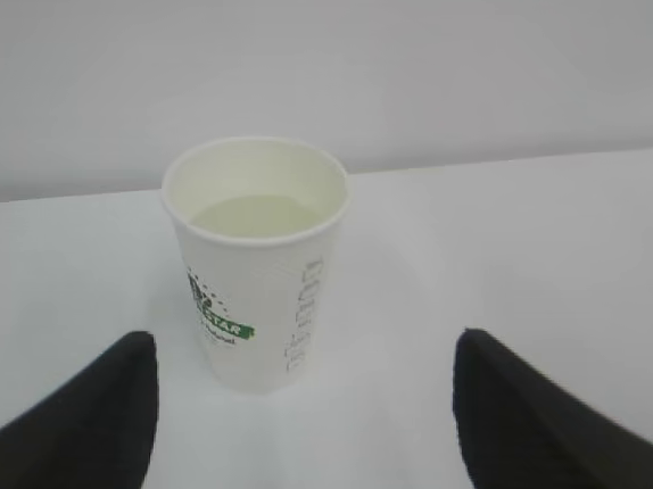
With 20 cm more along my pointing direction, would I still be short of the cup?
no
Must the end effector translate rightward to align with the cup?
no
